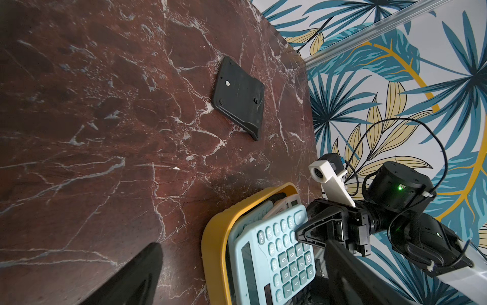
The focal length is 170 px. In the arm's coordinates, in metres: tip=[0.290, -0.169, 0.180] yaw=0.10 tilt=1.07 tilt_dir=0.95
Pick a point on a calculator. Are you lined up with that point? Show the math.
Calculator: pixel (271, 262)
Going straight down, the gripper lands at: (132, 222)
Error right in the image ≈ 0.144 m
Error up in the image ≈ -0.054 m
Image right, in the arm's axes = (cos(yaw), sin(yaw)) = (cos(0.10), sin(0.10)) = (0.995, 0.100)
Image up, in the arm's axes = (-sin(yaw), cos(yaw)) = (-0.100, 0.995)
Move = error right × image right + error up × image up = 0.144 × (0.995, 0.100) + (-0.054) × (-0.100, 0.995) = (0.149, -0.039) m
New position = tip + move = (0.290, -0.169) + (0.149, -0.039) = (0.439, -0.208) m
Length of the move = √(0.149² + (-0.039)²) = 0.154 m
Lined up (within 0.02 m)? 0.154 ≥ 0.02, so no
